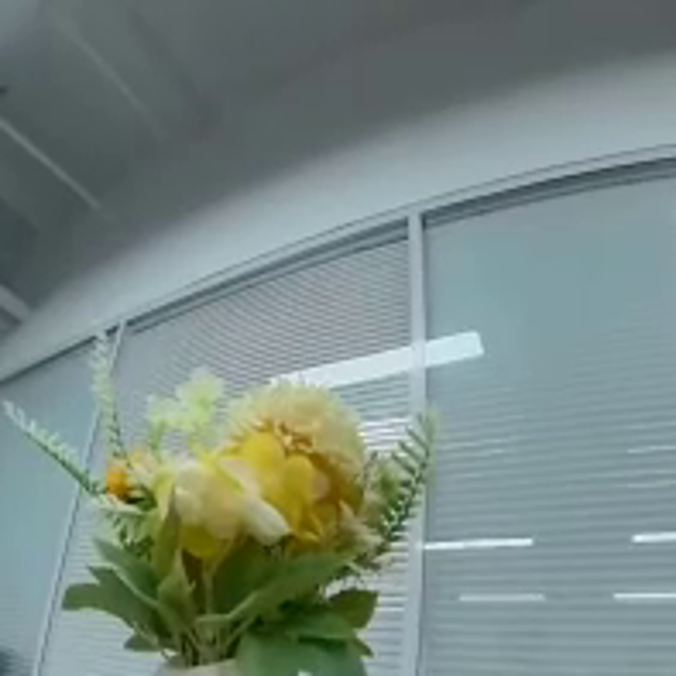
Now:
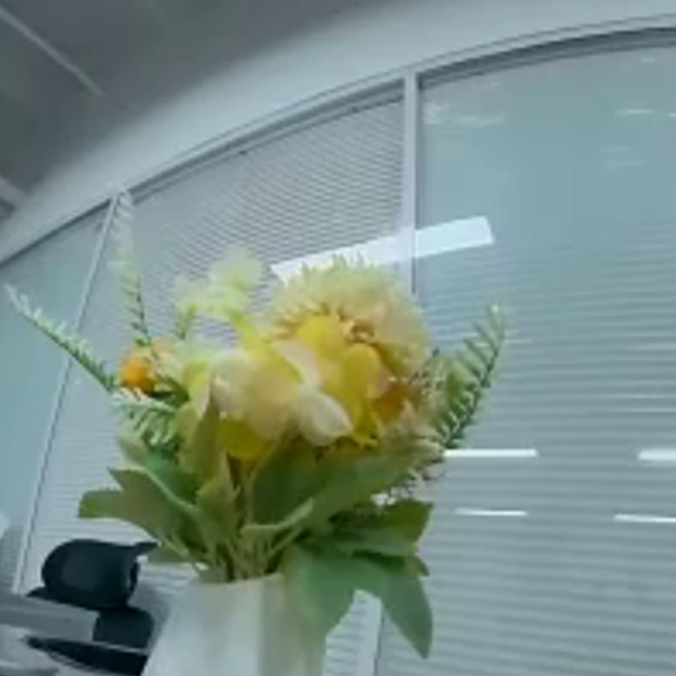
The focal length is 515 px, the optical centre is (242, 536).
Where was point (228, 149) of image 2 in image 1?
[234, 282]
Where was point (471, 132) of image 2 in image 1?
[473, 268]
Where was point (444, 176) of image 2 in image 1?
[447, 315]
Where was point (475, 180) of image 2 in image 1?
[483, 328]
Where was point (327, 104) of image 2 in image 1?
[332, 241]
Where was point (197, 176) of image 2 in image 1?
[204, 308]
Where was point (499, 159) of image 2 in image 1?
[506, 305]
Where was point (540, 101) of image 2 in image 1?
[543, 241]
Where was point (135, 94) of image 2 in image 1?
[139, 214]
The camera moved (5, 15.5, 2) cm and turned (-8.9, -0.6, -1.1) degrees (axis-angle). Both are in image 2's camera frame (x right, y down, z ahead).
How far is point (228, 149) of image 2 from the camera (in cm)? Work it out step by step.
In image 1: (234, 282)
Lens distortion: too large to triangulate
Depth by eye ≈ 133.6 cm
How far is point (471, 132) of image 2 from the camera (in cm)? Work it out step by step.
In image 1: (473, 268)
Lens distortion: too large to triangulate
Depth by eye ≈ 90.8 cm
